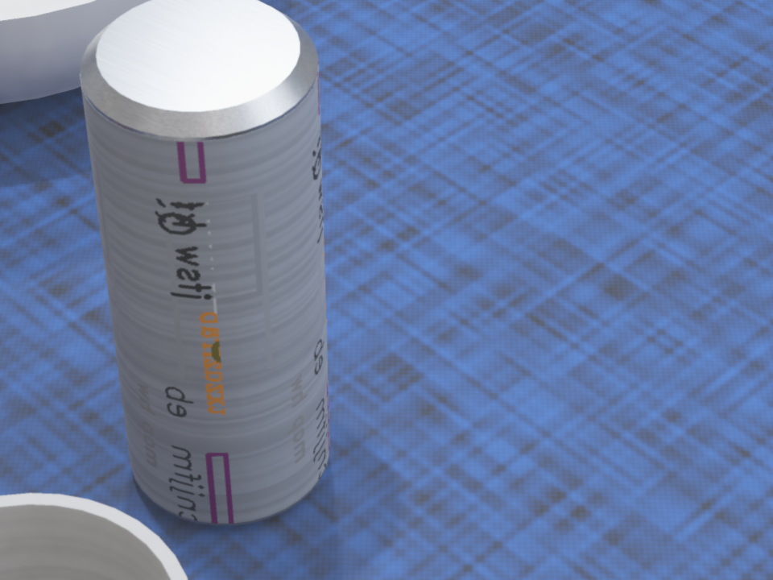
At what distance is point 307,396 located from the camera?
19.39 inches

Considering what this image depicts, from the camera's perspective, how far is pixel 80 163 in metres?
0.623

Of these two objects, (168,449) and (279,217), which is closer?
(279,217)

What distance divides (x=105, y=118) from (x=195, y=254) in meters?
0.038

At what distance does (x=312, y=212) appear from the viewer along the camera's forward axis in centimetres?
45.8

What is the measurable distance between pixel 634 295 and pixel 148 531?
22.1 centimetres

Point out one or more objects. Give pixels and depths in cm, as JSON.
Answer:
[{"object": "can", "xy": [213, 251], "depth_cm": 44.4}]

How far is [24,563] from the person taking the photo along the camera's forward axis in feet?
1.363

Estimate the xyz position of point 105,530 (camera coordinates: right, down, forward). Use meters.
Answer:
(-0.057, 0.049, 0.403)

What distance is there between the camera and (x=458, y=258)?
59.0cm

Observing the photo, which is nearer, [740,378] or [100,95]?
[100,95]

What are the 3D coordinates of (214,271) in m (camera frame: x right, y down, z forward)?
(-0.039, -0.004, 0.449)

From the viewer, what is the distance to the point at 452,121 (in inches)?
25.13

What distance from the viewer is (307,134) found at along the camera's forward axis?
441 millimetres

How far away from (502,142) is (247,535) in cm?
17.8

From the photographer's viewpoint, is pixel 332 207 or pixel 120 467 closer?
pixel 120 467

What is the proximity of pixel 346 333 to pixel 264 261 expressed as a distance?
117 millimetres

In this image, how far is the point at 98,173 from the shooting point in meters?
0.447
